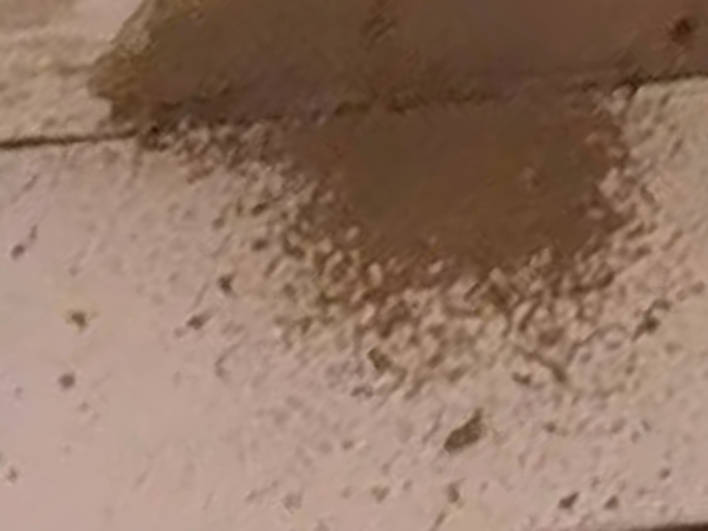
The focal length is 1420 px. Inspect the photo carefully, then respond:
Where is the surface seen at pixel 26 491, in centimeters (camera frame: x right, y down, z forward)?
(-12.6, 8.7, 53.9)

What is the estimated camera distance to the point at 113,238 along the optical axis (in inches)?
23.48

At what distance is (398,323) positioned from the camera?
583 millimetres

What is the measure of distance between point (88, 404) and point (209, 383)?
49mm

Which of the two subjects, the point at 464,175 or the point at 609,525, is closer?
the point at 609,525

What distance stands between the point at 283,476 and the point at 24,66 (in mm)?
200

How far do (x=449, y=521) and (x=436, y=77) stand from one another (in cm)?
20.0

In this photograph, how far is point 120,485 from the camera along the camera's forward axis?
0.542 m

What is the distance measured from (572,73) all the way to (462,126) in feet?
0.185

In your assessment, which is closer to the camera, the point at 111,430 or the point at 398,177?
the point at 111,430

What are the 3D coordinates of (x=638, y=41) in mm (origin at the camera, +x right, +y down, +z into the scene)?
(124, -98, 632)

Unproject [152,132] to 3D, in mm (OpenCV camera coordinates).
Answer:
(-89, -58, 621)

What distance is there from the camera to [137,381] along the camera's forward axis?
22.24 inches

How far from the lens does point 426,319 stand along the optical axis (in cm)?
58.4

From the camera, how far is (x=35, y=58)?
0.580 m

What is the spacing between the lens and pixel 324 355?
0.575m

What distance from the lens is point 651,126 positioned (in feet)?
2.081

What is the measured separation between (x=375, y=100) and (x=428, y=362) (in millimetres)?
126

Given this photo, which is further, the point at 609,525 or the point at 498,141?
the point at 498,141

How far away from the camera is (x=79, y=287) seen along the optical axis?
0.585 m
